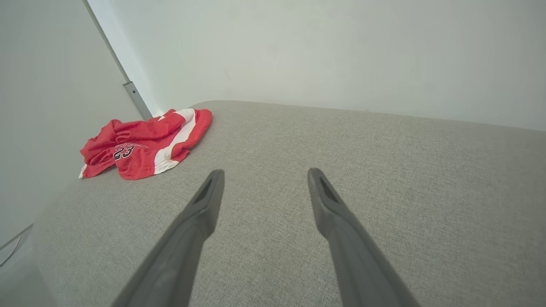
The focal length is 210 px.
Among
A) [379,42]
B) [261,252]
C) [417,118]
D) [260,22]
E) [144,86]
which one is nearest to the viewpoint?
[261,252]

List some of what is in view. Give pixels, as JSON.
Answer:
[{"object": "garment", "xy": [145, 142]}]

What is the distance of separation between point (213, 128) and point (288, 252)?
12.11 inches

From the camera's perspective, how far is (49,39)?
70.4 cm

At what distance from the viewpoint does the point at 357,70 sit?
496 millimetres

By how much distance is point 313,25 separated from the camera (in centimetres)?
49.0

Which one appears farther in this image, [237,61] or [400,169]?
[237,61]

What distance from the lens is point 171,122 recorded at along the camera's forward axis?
1.457 ft

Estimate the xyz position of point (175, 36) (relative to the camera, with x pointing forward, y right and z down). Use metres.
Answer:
(0.733, -0.349, -0.473)

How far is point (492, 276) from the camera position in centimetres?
14.4

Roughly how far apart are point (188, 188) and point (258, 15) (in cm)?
50.5

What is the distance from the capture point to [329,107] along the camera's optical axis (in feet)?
1.942

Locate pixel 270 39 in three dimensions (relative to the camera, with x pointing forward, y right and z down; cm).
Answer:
(56.5, -0.9, -35.1)

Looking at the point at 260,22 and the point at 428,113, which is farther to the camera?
the point at 260,22

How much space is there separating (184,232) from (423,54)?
21.13 inches

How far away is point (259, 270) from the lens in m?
0.189

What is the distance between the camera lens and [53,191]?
0.800 m

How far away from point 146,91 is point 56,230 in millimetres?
895
